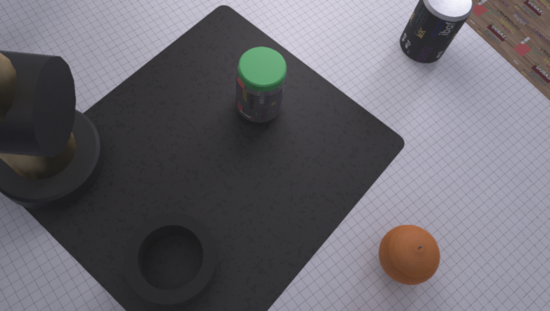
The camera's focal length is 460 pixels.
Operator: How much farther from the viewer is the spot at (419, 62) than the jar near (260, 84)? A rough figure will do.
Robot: Estimated 6 inches.
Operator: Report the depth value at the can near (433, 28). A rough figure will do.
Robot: The camera is 26 inches from the can near (433, 28).
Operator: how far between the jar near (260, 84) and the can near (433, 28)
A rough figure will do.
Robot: ~11 inches
